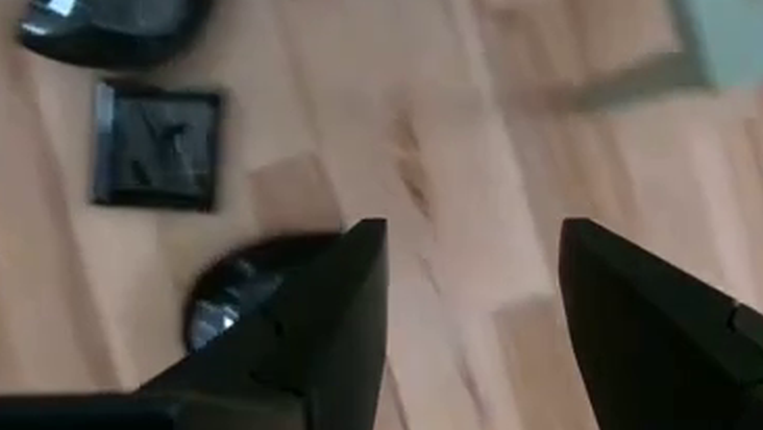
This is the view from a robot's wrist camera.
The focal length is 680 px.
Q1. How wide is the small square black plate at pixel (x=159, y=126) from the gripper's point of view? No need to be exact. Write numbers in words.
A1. Two inches

